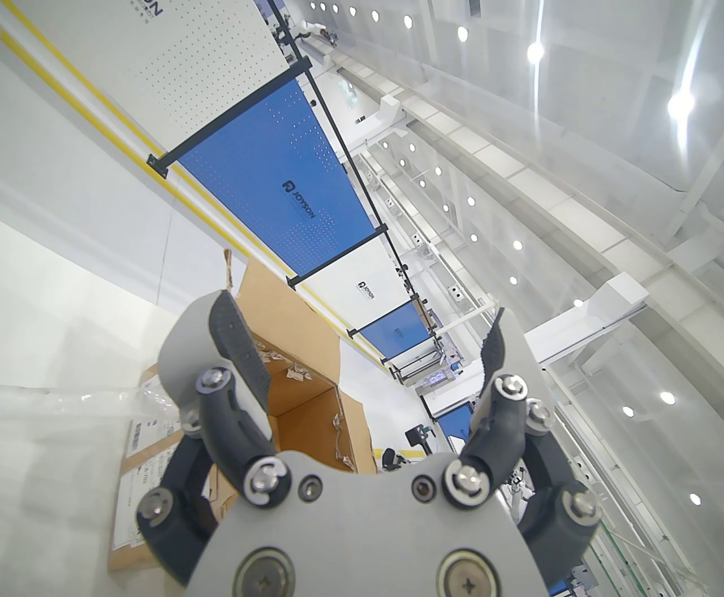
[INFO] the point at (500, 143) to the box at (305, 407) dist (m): 9.90
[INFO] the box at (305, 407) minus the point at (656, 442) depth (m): -5.74
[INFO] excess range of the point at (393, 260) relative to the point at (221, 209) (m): 0.97
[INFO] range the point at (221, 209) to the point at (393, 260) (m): 1.80
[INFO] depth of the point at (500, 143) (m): 8.07
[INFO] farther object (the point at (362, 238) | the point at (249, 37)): point at (362, 238)
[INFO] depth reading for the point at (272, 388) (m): 0.51
